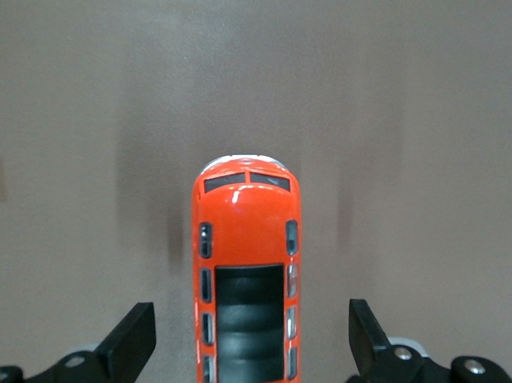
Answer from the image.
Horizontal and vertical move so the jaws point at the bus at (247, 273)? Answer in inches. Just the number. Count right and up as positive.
[0.0, 1.2]
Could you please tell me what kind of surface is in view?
A plain, smooth greyish surface
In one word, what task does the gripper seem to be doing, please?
Grasping
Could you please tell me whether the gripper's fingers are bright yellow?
No, the gripper's fingers are black.
